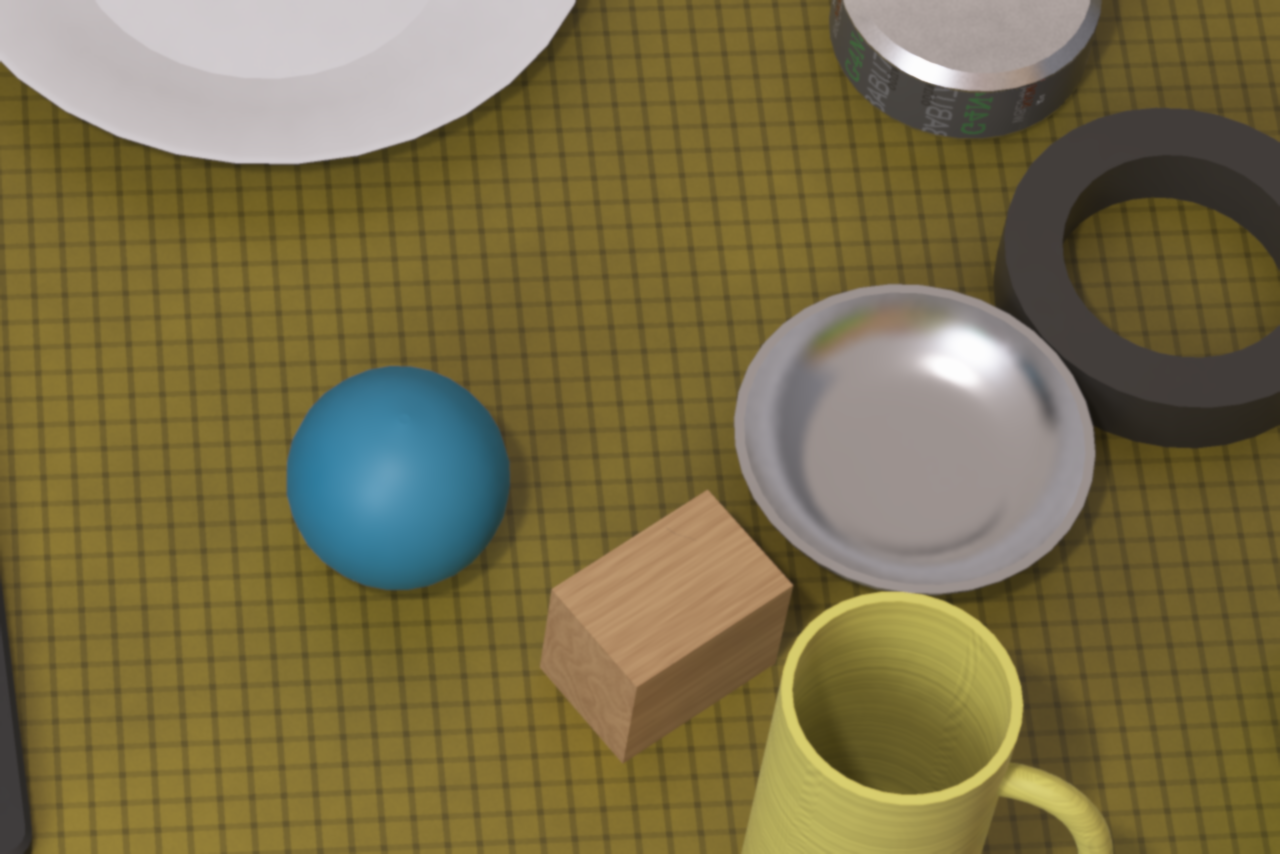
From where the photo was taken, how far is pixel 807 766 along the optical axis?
1491 millimetres

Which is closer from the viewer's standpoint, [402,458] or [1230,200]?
[402,458]

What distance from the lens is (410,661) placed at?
162.4 cm

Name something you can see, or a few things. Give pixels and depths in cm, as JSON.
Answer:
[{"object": "block", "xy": [665, 626], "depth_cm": 158.5}, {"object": "ball", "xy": [398, 478], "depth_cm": 158.5}]

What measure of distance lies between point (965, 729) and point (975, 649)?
40mm

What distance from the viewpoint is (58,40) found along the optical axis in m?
1.72

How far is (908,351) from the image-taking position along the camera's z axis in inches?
66.45

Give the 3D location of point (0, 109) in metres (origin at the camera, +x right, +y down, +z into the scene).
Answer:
(-0.202, -0.100, 1.716)

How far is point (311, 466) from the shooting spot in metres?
1.60

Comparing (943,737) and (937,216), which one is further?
(937,216)

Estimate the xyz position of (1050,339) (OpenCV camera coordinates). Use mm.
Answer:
(127, -27, 1677)

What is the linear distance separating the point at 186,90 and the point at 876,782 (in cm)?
32.0

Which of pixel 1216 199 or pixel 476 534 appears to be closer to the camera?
pixel 476 534

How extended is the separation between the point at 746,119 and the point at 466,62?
0.09 metres

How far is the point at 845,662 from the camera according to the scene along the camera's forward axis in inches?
60.70

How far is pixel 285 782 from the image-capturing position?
62.96 inches

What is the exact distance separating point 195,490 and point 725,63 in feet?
0.77

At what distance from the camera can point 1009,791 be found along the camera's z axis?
4.955 ft
